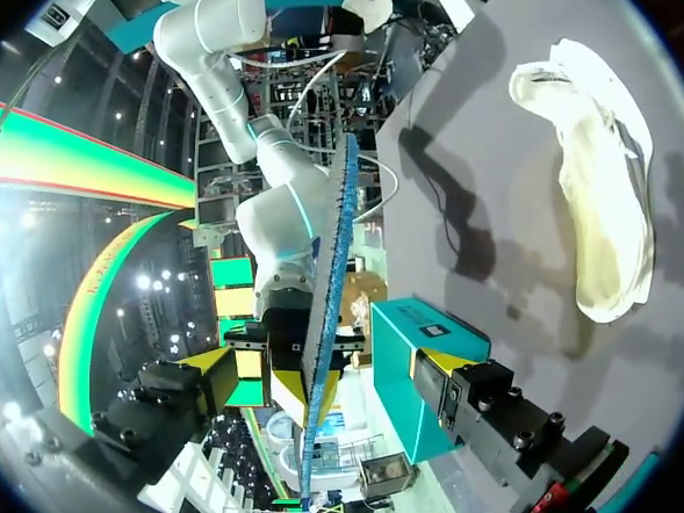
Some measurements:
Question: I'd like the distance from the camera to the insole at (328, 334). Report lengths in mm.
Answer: 102 millimeters

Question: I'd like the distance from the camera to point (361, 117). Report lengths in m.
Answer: 2.281 meters

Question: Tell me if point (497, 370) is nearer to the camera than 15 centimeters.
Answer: yes

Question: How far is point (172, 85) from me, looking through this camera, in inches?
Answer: 151.1 inches

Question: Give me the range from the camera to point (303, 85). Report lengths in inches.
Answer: 88.0 inches

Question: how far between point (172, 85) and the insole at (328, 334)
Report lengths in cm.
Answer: 705.0 centimeters

